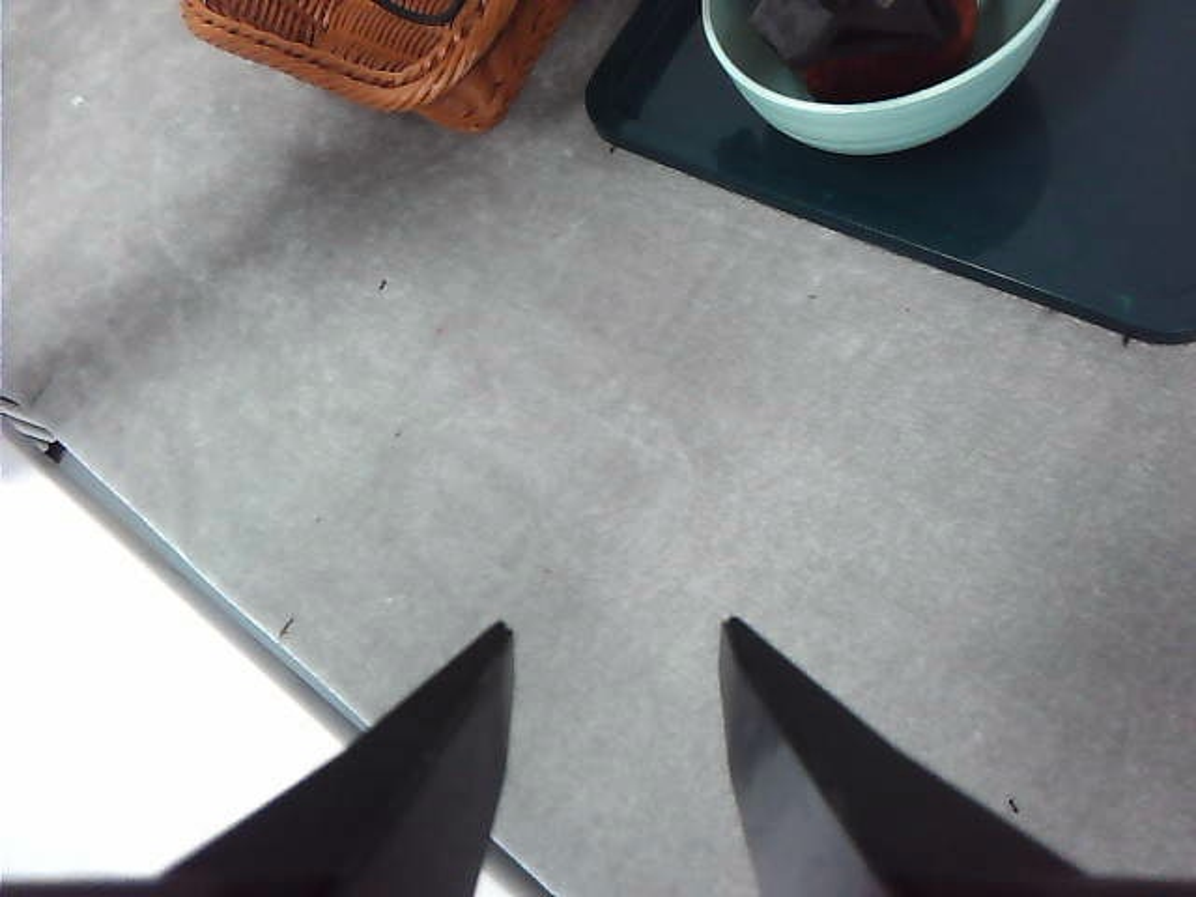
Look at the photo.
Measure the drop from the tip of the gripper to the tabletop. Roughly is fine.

Approx. 17 cm

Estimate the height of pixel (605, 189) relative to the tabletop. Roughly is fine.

Approx. 0 cm

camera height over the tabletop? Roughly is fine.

Approx. 29 cm

